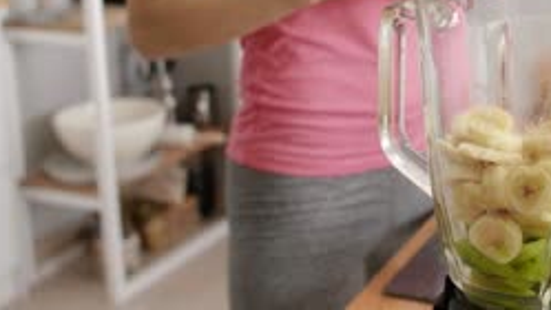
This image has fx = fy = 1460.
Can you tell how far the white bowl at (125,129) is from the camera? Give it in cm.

About 294.6 cm

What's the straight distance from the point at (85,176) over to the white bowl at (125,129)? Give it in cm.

About 12.7 cm

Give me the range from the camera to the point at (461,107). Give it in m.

About 1.346 m

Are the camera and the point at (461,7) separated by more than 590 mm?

Yes

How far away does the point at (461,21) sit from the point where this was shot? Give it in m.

About 1.325 m

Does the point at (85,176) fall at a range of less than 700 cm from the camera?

Yes

